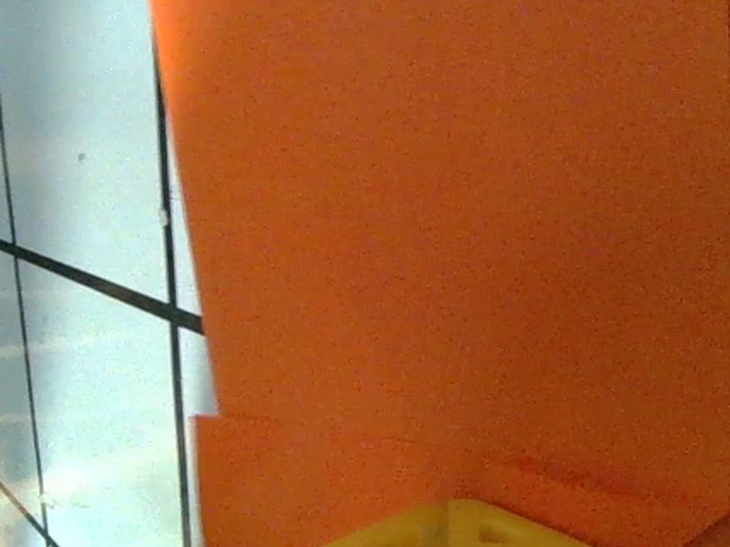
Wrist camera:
<question>For the surface at 249,79 and the surface at 650,222, whose distance to the camera is larger?</question>
<answer>The surface at 249,79</answer>
<question>For the surface at 345,164 and the surface at 561,46, whose distance to the camera is larger?</question>
<answer>The surface at 345,164</answer>
<question>For the surface at 417,333 and the surface at 618,193, whose distance to the camera is larger?</question>
<answer>The surface at 417,333</answer>
<question>how far away is the surface at 188,159 from the camera in this shot
(Unit: centimeters)</question>
<answer>13.1 cm</answer>
